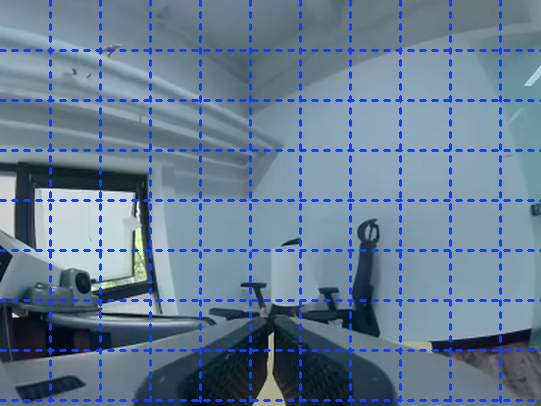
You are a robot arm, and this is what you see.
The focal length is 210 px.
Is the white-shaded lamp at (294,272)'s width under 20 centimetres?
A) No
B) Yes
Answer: B
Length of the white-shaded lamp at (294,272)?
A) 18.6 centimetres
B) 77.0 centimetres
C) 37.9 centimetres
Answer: A
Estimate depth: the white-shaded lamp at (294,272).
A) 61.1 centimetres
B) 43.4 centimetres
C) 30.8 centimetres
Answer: A
